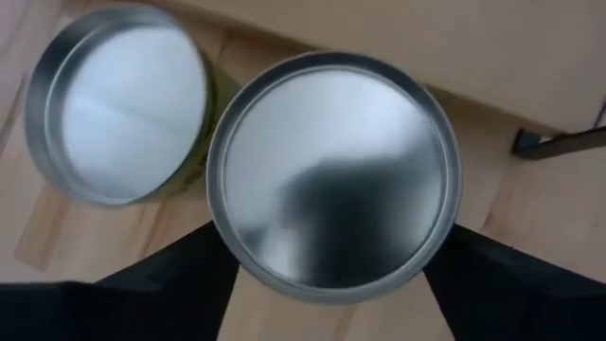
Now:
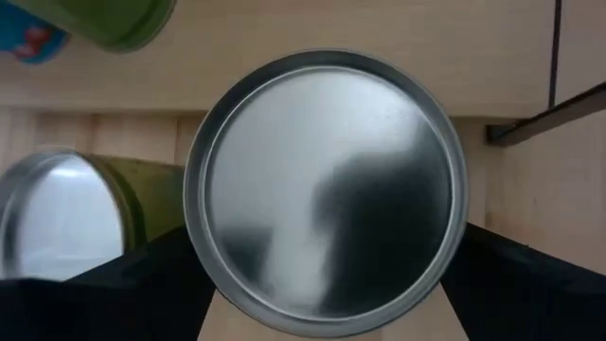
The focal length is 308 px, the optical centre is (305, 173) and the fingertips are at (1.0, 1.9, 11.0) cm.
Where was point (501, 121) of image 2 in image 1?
[539, 129]
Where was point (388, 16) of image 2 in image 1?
out of view
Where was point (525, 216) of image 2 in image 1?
[523, 224]
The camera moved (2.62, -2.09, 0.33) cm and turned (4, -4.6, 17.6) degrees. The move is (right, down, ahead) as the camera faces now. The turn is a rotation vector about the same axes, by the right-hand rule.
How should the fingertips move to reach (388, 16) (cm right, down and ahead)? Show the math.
Match in image 1: out of view, so can't triangulate
Depth ≈ 13.4 cm
Right of the camera = (x - centre x) · depth / focal length = (388 - 305) · 13.4 / 308 = 3.6 cm
Down from the camera = (y - centre y) · depth / focal length = (16 - 173) · 13.4 / 308 = -6.8 cm
Offset = (right, down, depth) - fingertips = (3.6, -6.8, 13.4) - (1.0, 1.9, 11.0) = (2.6, -8.7, 2.4) cm
Between the fingers? no
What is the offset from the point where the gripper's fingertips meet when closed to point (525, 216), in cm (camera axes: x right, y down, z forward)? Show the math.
Match in image 1: (523, 224)
Lens distortion: small
Corrected for the turn = (523, 224) rotated by (-4, 4.6, -17.6) degrees = (573, 172)
Shift in x = 573 - 525 = 48 px
Pixels from centre = 573 - 305 = 268 px
Depth = (focal length · move right - pixels from centre · move ahead) / shift = (308 · 2.62 - 268 · 0.33) / 48 = (806.96 - 88.44) / 48 = 718.52 / 48 = 15.0 cm
Right of the camera ≈ 10.9 cm
Down from the camera ≈ 2.1 cm
Offset = (right, down, depth) - fingertips = (10.9, 2.1, 15.0) - (1.0, 1.9, 11.0) = (9.9, 0.2, 4.0) cm
Between the fingers? no
